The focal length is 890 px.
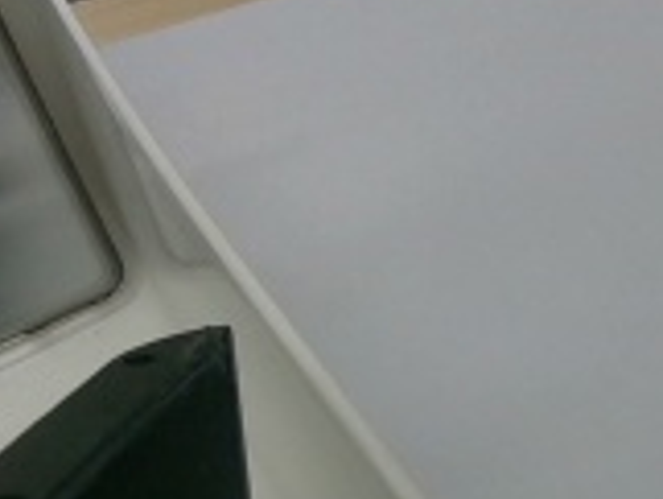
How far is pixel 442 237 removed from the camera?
0.305 meters

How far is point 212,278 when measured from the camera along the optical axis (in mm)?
191

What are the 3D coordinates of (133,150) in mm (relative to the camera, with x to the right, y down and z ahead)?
(-42, -22, 216)

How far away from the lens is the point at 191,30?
0.439 m

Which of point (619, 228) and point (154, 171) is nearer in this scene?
point (154, 171)

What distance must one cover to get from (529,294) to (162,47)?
22.5 cm

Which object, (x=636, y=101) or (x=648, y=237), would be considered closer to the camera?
(x=648, y=237)

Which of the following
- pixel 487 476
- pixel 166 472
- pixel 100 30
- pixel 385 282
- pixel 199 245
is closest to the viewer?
pixel 166 472

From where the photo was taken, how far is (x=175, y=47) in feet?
1.396

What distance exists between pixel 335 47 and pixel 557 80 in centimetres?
10.2

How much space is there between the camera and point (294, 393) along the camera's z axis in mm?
162

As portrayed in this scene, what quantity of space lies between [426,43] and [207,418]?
1.119 ft

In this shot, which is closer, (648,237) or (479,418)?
(479,418)

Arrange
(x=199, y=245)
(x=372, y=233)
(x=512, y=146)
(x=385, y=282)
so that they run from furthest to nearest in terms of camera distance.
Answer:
(x=512, y=146)
(x=372, y=233)
(x=385, y=282)
(x=199, y=245)

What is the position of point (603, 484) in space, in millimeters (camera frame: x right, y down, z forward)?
(70, 61, 220)

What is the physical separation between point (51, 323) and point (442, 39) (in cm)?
21.5

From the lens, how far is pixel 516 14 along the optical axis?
42.4cm

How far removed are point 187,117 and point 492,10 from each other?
15.5cm

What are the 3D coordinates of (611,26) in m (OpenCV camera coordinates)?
(0.131, -0.106, 0.409)

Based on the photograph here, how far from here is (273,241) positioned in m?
0.312

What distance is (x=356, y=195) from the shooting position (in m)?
0.328

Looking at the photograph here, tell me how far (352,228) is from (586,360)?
97 millimetres

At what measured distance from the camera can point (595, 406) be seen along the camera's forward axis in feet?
0.788
